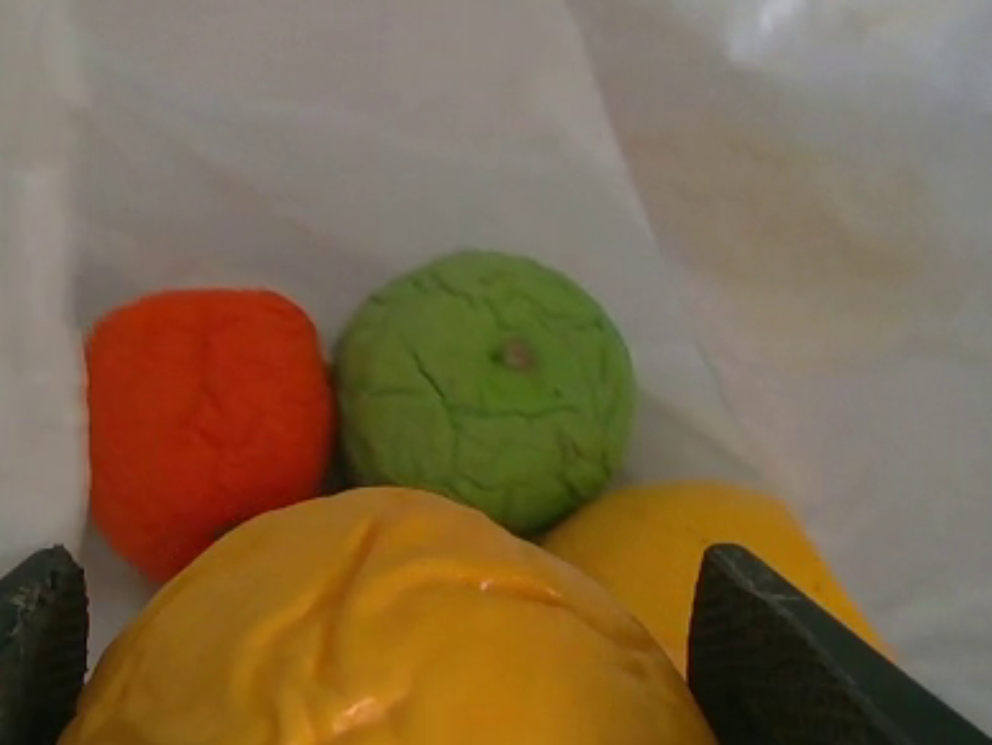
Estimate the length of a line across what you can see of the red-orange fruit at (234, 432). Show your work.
Physical span ≈ 4.7 cm
Opposite edges: (90, 437), (335, 429)
Apparent span = sqrt((335 - 90)^2 + (437 - 429)^2) = 245 px
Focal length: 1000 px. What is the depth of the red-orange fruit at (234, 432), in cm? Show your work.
Distance = focal length * physical span / apparent span = 1000 * 4.7 / 245 = 19.2 cm
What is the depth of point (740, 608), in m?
0.078
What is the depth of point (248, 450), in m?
0.182
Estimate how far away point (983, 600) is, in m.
0.267
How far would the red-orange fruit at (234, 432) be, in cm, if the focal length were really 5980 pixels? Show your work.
Distance = focal length * physical span / apparent span = 5980 * 4.7 / 245 = 114.7 cm
